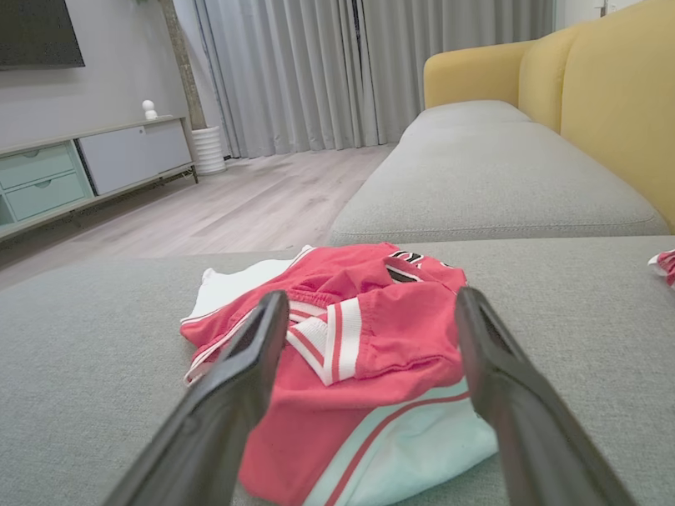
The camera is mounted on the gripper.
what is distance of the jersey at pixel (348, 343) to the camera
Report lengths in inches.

8.3 inches

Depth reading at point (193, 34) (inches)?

147.1 inches

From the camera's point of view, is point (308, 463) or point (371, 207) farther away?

point (371, 207)

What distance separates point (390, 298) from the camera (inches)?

8.6 inches

